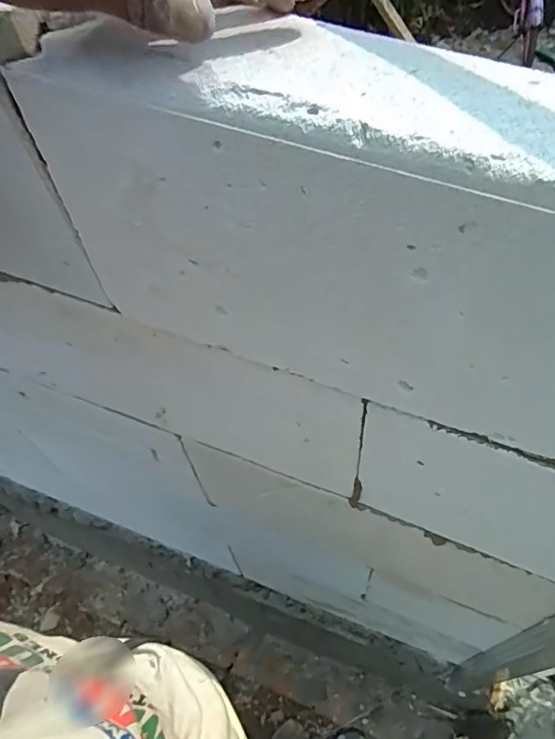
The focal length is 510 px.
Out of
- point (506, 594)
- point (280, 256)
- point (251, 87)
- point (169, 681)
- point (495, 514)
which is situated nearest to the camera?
point (251, 87)

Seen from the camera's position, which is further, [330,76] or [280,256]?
[280,256]

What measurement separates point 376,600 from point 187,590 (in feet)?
2.269

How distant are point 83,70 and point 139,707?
0.453 meters

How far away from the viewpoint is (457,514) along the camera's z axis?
1.479ft

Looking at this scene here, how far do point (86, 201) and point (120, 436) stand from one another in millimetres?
397

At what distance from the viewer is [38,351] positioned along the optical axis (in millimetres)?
595

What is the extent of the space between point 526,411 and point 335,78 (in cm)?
21.9

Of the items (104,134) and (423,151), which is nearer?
(423,151)

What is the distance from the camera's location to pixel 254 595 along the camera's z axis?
43.88 inches

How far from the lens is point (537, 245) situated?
21.9 cm

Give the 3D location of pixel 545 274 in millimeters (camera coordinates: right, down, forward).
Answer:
(130, -45, 228)

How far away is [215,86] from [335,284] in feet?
0.375

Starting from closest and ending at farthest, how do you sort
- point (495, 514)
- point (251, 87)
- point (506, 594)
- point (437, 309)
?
point (251, 87), point (437, 309), point (495, 514), point (506, 594)

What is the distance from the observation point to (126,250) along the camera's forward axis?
1.211 feet

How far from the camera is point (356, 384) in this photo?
36.4 cm

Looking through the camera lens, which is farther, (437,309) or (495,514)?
(495,514)

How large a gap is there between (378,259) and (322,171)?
0.180 feet

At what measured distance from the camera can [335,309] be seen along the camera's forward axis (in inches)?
12.56

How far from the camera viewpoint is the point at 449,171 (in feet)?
0.704

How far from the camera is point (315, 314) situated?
1.085 feet

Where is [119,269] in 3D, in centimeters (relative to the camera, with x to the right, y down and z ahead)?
(-10.8, -7.0, 39.1)

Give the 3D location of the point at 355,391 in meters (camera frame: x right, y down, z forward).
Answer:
(0.061, 0.017, 0.372)
